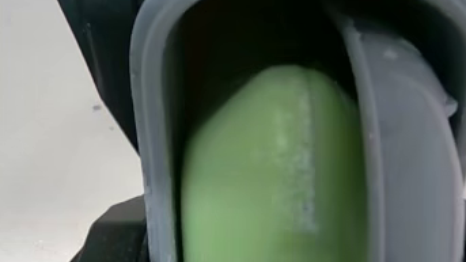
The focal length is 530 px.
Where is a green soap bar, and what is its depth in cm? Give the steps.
Pixel: (272, 194)
Edge pixels: (182, 246), (364, 239)
Apparent size = sqrt((364 - 182)^2 + (246 - 239)^2) = 182 px
Real size: about 2.1 cm
Depth = focal length * real size / apparent size = 530 * 2.1 / 182 = 6.1 cm
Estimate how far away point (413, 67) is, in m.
0.059
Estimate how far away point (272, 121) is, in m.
0.057
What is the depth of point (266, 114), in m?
0.057
